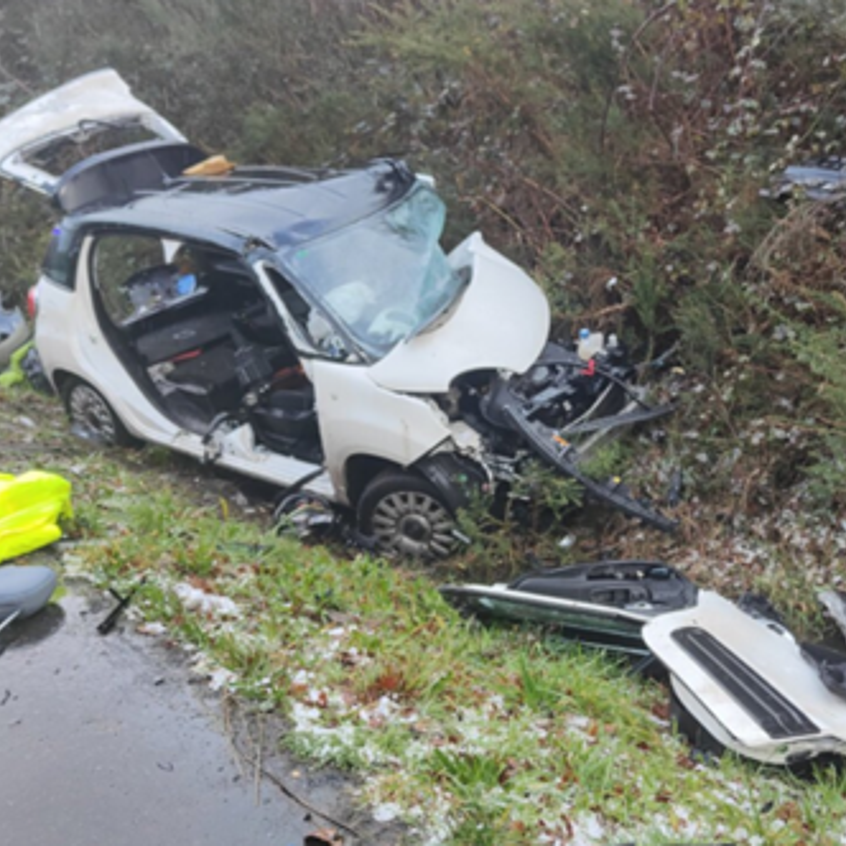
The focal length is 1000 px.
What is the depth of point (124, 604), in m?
4.29
